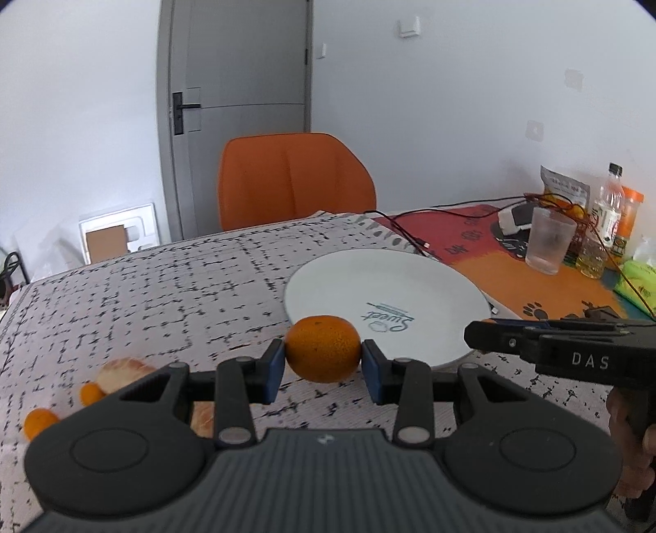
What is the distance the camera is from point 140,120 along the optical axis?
1.211 m

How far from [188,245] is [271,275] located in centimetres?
18.9

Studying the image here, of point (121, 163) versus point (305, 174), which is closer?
point (305, 174)

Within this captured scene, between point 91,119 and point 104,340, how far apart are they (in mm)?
1520

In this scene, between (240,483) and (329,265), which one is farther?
(329,265)

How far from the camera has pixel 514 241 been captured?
0.551 meters

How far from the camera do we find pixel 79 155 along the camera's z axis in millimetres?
1107

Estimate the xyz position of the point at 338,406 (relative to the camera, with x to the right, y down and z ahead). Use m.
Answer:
(0.009, 0.102, 0.219)

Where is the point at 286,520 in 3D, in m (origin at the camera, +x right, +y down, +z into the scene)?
(-0.006, 0.039, 0.037)

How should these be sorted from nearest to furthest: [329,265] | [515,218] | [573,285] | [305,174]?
[329,265] → [573,285] → [515,218] → [305,174]

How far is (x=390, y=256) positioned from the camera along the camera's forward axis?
374 millimetres

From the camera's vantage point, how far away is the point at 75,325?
0.271m

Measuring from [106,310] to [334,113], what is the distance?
1.473 metres

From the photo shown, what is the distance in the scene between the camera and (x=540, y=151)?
0.622m

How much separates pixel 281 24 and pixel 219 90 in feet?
1.794

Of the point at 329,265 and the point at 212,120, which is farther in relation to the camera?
the point at 212,120

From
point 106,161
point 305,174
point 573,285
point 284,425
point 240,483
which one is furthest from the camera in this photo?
point 106,161

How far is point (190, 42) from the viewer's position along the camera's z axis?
1.130 metres

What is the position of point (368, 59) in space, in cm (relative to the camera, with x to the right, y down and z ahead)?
(18.8, -95.3, 110.3)

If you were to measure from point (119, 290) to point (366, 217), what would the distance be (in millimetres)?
449

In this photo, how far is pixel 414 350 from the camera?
268 mm

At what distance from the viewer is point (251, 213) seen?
722 millimetres

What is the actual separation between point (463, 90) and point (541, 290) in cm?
73.3
